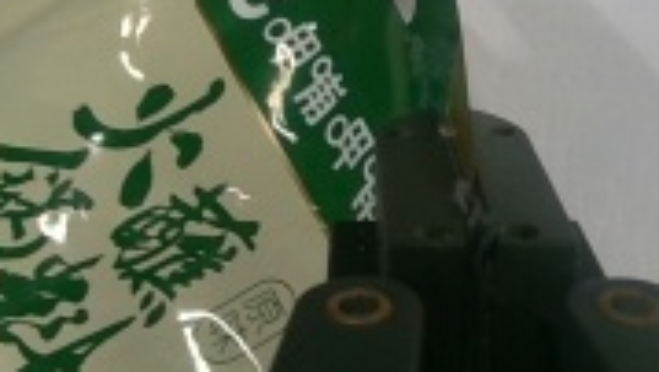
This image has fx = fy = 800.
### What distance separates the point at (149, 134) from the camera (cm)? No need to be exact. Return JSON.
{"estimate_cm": 14}

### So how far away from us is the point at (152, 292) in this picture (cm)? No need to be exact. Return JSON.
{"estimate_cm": 13}

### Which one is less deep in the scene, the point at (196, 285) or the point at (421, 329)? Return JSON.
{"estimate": "point at (421, 329)"}

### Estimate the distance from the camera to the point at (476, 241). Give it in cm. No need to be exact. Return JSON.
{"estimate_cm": 8}

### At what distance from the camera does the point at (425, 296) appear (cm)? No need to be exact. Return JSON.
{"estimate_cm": 8}

